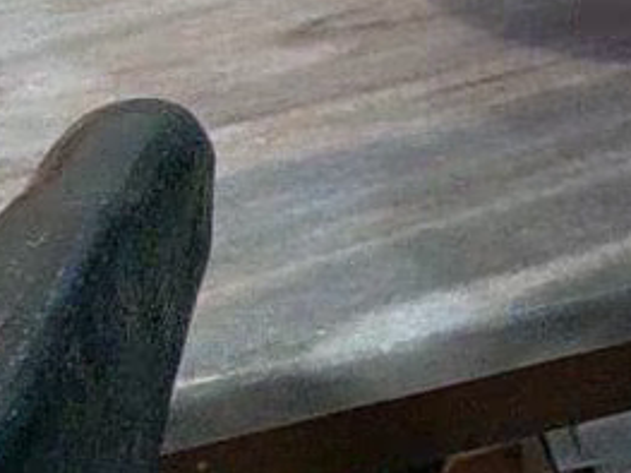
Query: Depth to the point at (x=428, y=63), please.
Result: The depth of the point at (x=428, y=63) is 25.1 centimeters.
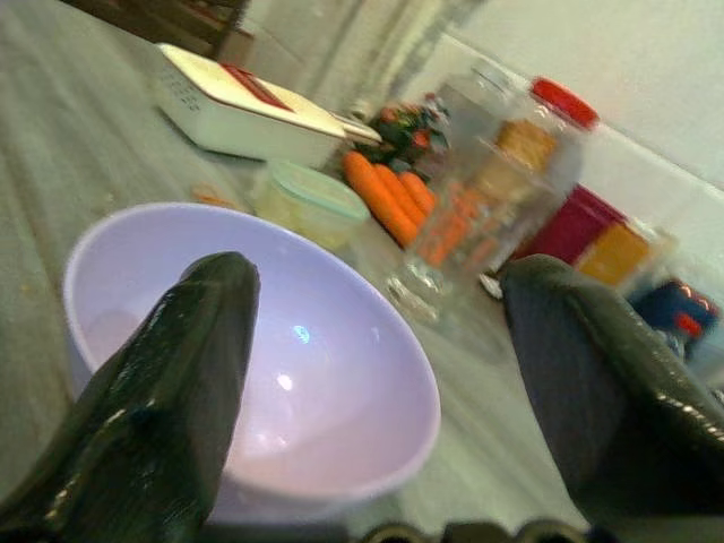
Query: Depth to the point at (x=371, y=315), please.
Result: The depth of the point at (x=371, y=315) is 22.4 centimeters.
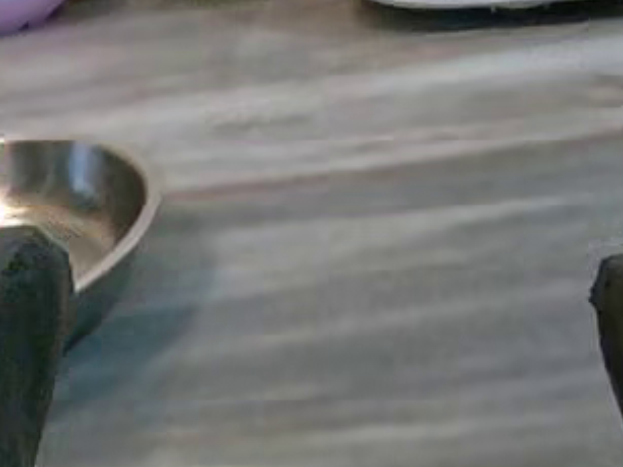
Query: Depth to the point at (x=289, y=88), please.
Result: The depth of the point at (x=289, y=88) is 44.8 centimeters.
